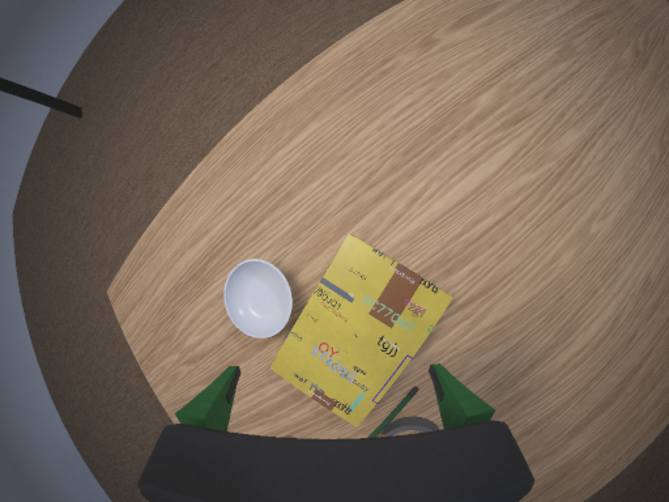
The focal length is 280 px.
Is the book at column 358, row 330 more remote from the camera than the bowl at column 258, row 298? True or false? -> False.
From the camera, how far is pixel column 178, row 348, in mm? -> 442
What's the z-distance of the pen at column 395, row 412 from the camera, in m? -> 0.332
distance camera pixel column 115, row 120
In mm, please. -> 1481
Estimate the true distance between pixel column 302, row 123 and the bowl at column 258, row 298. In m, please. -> 0.265
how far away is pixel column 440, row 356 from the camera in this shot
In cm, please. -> 32.8
